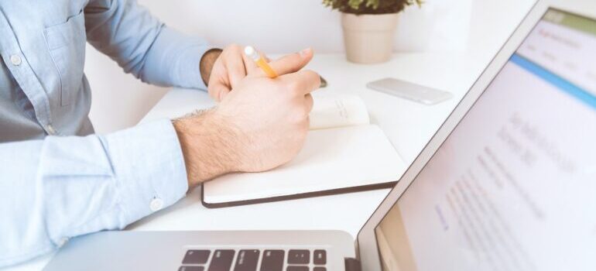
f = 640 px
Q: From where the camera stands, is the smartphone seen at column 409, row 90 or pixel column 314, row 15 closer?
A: The smartphone seen at column 409, row 90 is the nearer one.
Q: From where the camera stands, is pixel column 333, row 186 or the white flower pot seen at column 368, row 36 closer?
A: Pixel column 333, row 186 is the nearer one.
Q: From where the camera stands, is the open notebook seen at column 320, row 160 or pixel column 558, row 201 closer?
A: Pixel column 558, row 201 is the nearer one.
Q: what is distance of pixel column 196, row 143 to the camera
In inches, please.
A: Close to 23.7 in.
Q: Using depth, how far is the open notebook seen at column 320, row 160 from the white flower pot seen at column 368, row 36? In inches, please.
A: The distance is about 15.5 in.
